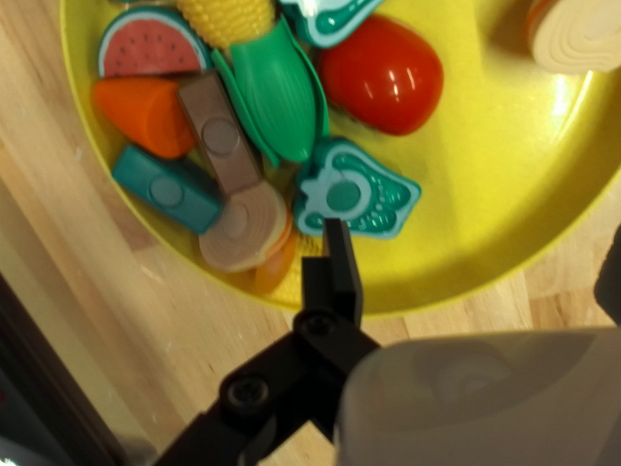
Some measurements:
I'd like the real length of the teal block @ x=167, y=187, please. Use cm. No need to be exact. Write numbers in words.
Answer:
Five centimetres
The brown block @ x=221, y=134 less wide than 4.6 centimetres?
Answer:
Yes
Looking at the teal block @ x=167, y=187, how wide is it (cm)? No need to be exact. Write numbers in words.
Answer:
Three centimetres
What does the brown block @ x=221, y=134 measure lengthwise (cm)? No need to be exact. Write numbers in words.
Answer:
Five centimetres
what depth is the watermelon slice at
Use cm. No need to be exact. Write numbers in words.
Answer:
Nineteen centimetres
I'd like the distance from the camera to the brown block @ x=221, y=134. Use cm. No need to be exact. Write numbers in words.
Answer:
Twenty centimetres
